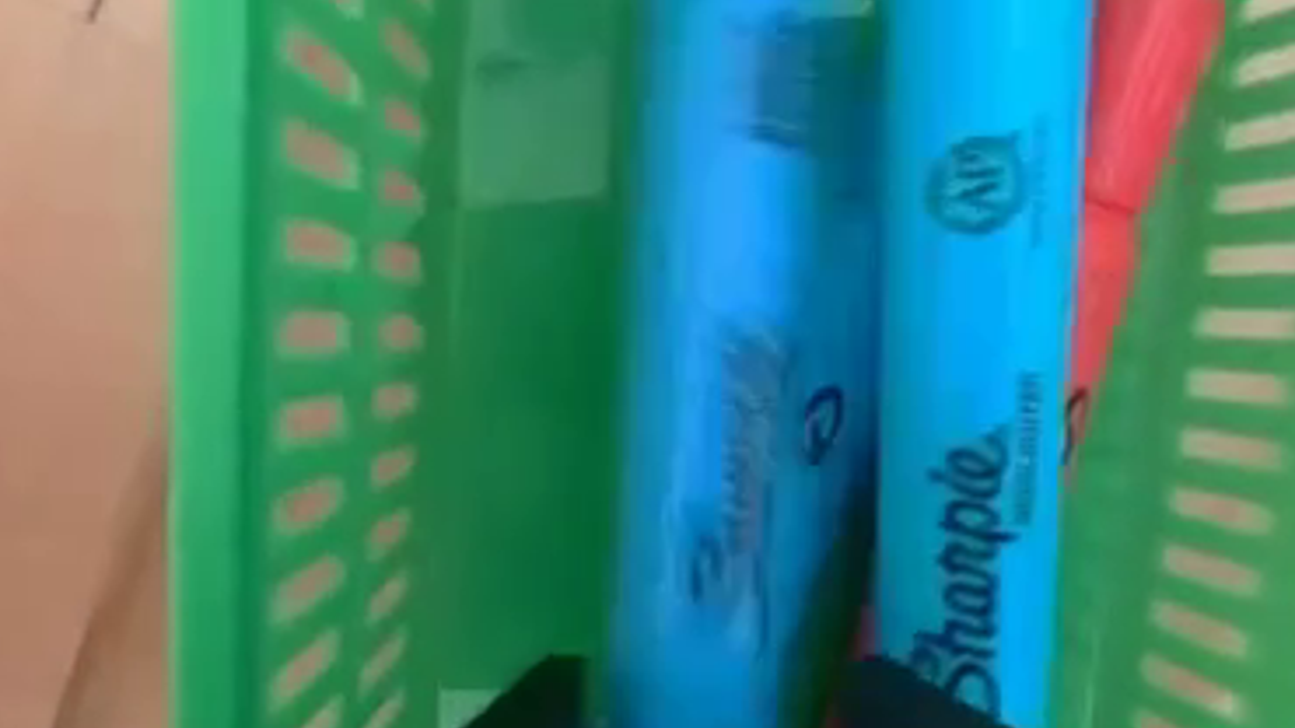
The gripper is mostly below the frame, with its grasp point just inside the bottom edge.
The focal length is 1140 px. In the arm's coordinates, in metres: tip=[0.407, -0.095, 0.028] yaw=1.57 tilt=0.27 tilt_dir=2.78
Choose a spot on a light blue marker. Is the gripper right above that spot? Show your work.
Light blue marker: pixel (715, 474)
Where the gripper would land: (723, 714)
Error right in the picture ≈ -0.002 m
Error up in the picture ≈ 0.023 m
Picture right, in the arm's axes = (cos(yaw), sin(yaw)) = (cos(1.57), sin(1.57)) = (0.001, 1.000)
Picture up, in the arm's axes = (-sin(yaw), cos(yaw)) = (-1.000, 0.001)
Move = error right × picture right + error up × picture up = -0.002 × (0.001, 1.000) + 0.023 × (-1.000, 0.001) = (-0.023, -0.002) m
Goal = tip + move = (0.407, -0.095) + (-0.023, -0.002) = (0.384, -0.097) m
Length of the move = √((-0.023)² + (-0.002)²) = 0.023 m
Lined up (within 0.02 m)? 0.023 ≥ 0.02, so no
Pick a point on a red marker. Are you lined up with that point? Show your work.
Red marker: pixel (1135, 124)
Where the gripper would land: (723, 714)
Error right in the picture ≈ 0.041 m
Error up in the picture ≈ 0.056 m
Picture right, in the arm's axes = (cos(yaw), sin(yaw)) = (cos(1.57), sin(1.57)) = (0.001, 1.000)
Picture up, in the arm's axes = (-sin(yaw), cos(yaw)) = (-1.000, 0.001)
Move = error right × picture right + error up × picture up = 0.041 × (0.001, 1.000) + 0.056 × (-1.000, 0.001) = (-0.056, 0.041) m
Goal = tip + move = (0.407, -0.095) + (-0.056, 0.041) = (0.351, -0.054) m
Length of the move = √((-0.056)² + 0.041²) = 0.069 m
Lined up (within 0.02 m)? 0.069 ≥ 0.02, so no
